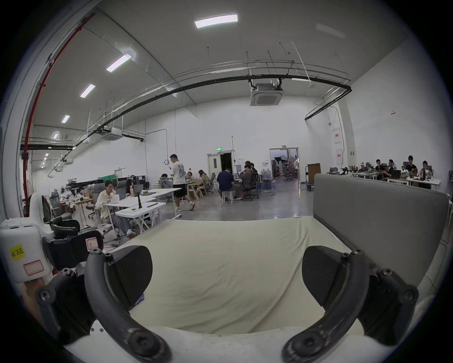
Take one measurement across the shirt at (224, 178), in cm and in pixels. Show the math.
Actual size ~ 61.0 cm
Edges: (223, 171), (228, 190)
Size in the image = sqrt((228 - 223)**2 + (190 - 171)**2) = 20 px
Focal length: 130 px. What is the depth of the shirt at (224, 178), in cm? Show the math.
Distance = focal length * actual size / size in the image = 130 * 61.0 / 20 = 396.5 cm
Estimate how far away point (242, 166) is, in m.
7.292
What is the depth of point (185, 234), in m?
1.310
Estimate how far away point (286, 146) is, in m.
6.823
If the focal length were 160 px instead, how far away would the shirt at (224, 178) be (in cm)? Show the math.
Distance = focal length * actual size / size in the image = 160 * 61.0 / 20 = 488.0 cm
